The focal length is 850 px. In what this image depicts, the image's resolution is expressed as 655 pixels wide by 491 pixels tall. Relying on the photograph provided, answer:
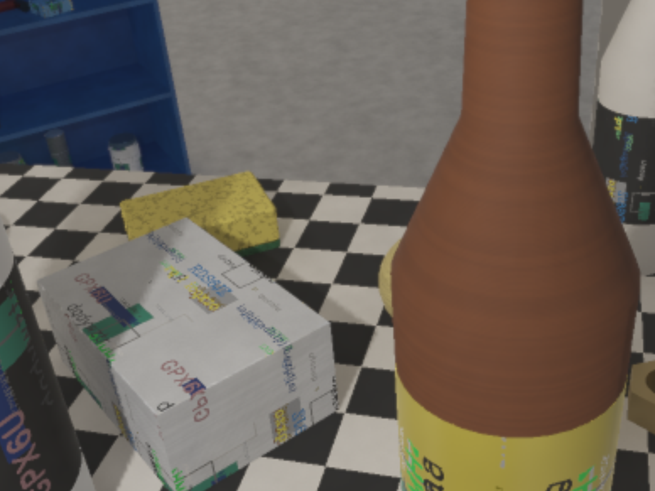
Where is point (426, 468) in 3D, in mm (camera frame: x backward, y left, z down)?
(-278, -33, 74)

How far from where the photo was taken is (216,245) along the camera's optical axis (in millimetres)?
521

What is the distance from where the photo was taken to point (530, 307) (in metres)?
0.229

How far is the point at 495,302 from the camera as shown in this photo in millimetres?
231

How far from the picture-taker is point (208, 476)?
0.436 meters

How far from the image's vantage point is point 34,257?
65.1 centimetres

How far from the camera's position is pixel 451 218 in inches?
9.28

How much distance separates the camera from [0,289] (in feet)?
1.097

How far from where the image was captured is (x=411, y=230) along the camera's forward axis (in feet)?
0.838

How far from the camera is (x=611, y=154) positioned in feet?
1.739
